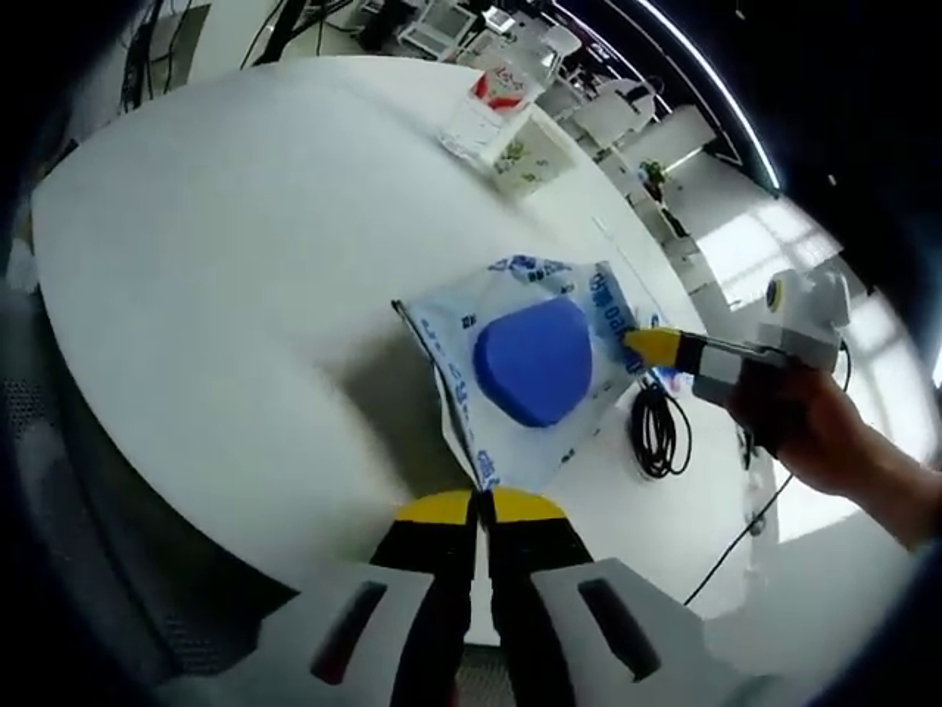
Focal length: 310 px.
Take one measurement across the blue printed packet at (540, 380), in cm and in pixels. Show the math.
Actual size ≈ 13.3 cm
Edge pixels: (494, 264), (571, 457)
Size in the image = √((571 − 494)² + (457 − 264)²) = 208 px
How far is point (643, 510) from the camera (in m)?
0.251
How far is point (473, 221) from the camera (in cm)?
24.3
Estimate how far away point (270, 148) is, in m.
0.140
